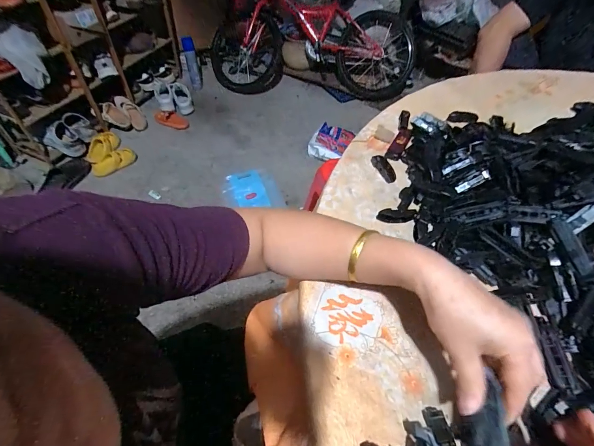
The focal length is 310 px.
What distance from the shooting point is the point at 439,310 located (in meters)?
0.251

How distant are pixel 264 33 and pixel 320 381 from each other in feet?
6.034

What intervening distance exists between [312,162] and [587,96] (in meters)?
1.049

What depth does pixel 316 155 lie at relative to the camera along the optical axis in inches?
60.07

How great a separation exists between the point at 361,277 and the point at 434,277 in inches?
2.94

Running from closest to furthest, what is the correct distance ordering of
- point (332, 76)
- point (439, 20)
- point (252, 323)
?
point (252, 323)
point (332, 76)
point (439, 20)

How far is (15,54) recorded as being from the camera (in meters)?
1.057

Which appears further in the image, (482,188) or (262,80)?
(262,80)

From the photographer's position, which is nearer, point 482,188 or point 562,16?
point 482,188

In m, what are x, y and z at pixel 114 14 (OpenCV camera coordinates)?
(-0.668, -0.760, 1.130)

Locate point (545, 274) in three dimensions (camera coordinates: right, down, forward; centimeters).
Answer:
(27.8, 5.7, 34.5)

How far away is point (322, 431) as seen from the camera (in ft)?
0.897

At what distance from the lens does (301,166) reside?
1.543m

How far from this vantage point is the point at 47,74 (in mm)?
1139

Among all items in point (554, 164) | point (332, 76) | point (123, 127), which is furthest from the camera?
point (332, 76)

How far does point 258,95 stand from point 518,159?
158.7 cm

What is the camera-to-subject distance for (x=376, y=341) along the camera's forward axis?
1.056 feet

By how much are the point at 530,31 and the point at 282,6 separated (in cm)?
114.4

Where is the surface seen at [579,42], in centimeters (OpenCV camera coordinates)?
(92.0, -58.6, 100.7)

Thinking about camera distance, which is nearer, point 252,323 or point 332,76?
point 252,323

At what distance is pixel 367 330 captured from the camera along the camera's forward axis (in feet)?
1.075

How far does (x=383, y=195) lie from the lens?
0.440 metres

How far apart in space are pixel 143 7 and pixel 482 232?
1.404 m
